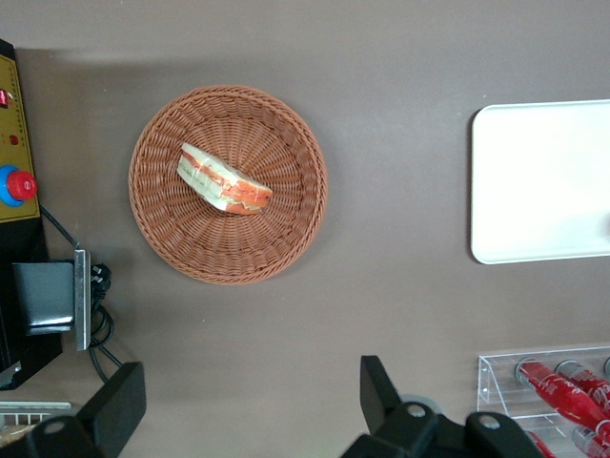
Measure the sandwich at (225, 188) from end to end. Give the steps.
True size ≈ 14.1 cm
Edges: (179, 161), (260, 209)
Size in pixels = √((260 − 179)² + (209 − 161)²) = 94 px
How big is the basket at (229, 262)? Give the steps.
True size ≈ 29.3 cm
Edges: (227, 85), (227, 283)
Size in pixels = 283 − 85 = 198 px
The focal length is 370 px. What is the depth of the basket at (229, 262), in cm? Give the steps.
Depth = focal length × true size / size in pixels = 370 × 29.3 / 198 = 54.8 cm
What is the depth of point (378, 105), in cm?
59.6
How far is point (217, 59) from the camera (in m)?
0.572
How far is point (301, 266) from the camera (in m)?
0.626
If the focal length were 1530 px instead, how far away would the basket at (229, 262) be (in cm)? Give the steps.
Depth = focal length × true size / size in pixels = 1530 × 29.3 / 198 = 226.4 cm
